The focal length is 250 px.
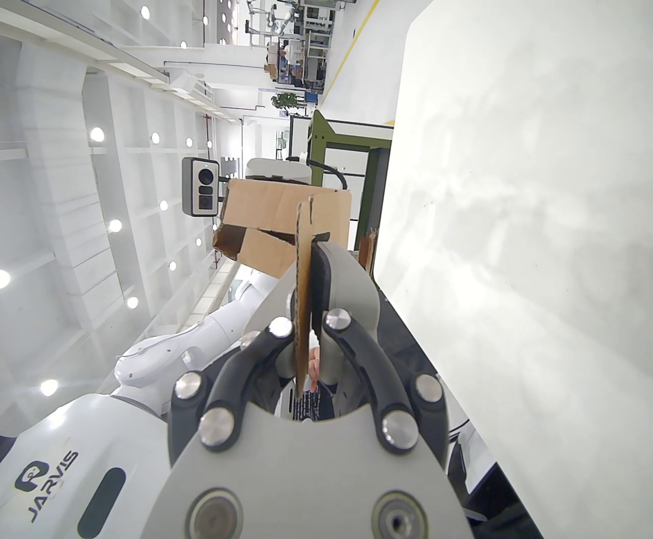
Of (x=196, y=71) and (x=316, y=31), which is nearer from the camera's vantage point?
(x=316, y=31)

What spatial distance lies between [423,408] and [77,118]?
5645mm

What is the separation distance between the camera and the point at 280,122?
6.006 metres

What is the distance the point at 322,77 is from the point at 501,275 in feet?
17.829

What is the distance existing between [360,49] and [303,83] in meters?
2.390

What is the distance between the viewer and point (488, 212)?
0.946 ft

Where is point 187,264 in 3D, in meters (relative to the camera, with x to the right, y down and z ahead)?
(-3.447, 0.139, 6.353)

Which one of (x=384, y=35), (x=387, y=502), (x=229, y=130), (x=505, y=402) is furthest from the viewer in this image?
(x=229, y=130)

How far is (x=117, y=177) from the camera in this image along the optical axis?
13.760 feet

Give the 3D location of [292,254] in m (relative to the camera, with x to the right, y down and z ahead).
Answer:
(-0.019, -0.003, 0.167)

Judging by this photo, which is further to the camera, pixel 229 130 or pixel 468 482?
pixel 229 130

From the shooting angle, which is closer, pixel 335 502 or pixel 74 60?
pixel 335 502

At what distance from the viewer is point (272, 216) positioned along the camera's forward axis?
17.2 centimetres

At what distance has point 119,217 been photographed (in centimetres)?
441.2

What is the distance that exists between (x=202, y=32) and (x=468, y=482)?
26.398 ft

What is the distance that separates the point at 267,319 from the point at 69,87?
5616mm

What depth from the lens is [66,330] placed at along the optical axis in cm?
362.3

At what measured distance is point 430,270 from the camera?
414mm

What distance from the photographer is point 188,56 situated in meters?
4.444

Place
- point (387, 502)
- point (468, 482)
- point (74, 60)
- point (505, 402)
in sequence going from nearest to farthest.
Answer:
point (387, 502) → point (505, 402) → point (468, 482) → point (74, 60)

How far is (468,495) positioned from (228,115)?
302.07 inches

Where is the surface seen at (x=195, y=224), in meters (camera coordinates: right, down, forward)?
(-3.349, -0.948, 6.530)

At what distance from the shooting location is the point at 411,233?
0.477 meters
